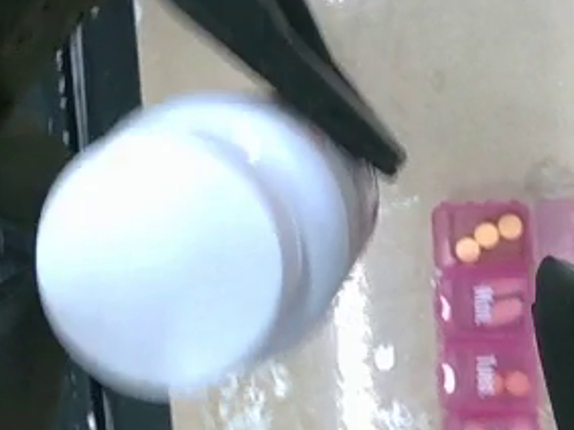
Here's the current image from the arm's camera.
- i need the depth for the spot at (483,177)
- 34.0 centimetres
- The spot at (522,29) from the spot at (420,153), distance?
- 6.8 centimetres
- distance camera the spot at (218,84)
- 37.6 centimetres
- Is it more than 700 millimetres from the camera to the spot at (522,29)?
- no
